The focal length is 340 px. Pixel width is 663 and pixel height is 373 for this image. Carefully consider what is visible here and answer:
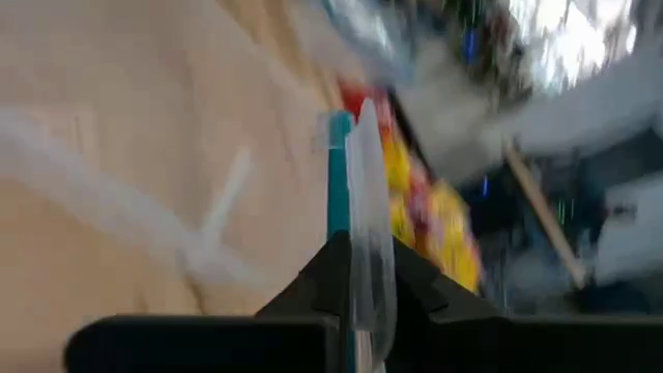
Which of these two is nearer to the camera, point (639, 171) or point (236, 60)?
point (236, 60)

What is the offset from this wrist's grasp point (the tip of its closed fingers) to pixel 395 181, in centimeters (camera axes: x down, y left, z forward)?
(-2.5, -7.1, 31.6)

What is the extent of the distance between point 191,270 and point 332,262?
172 mm

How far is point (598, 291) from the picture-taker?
2.91 metres

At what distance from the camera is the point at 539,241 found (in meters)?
3.17

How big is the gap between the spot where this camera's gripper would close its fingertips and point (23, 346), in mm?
160

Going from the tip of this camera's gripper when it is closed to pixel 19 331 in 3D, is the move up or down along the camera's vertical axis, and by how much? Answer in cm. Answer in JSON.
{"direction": "down", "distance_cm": 4.6}

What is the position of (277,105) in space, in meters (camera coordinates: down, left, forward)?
(-0.091, 0.060, 0.377)

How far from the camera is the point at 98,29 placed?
253 mm

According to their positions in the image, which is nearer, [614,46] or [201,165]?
[201,165]

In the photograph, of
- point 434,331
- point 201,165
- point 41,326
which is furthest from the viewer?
point 201,165

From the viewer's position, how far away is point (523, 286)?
3206 mm

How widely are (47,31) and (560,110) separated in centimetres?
369.3

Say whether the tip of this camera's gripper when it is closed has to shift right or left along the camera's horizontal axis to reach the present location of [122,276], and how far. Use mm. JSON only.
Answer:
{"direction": "left", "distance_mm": 128}

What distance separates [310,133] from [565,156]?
3.42 meters

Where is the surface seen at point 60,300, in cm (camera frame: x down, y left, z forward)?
(5.6, 13.3, 16.4)

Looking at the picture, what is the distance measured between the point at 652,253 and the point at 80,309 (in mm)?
3890

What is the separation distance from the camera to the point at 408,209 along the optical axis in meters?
0.43

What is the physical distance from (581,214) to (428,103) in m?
1.78

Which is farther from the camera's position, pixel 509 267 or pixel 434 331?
pixel 509 267

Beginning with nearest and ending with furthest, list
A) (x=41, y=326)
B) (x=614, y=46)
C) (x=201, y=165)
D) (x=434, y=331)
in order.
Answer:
(x=434, y=331) → (x=41, y=326) → (x=201, y=165) → (x=614, y=46)

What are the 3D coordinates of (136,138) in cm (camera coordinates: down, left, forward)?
(-3.4, 13.6, 23.4)

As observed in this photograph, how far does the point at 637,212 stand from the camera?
2.83 metres

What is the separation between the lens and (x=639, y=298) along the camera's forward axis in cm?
278.3

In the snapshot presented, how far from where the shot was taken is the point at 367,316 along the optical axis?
8.4cm

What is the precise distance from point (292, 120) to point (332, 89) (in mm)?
141

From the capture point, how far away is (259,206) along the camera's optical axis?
11.31 inches
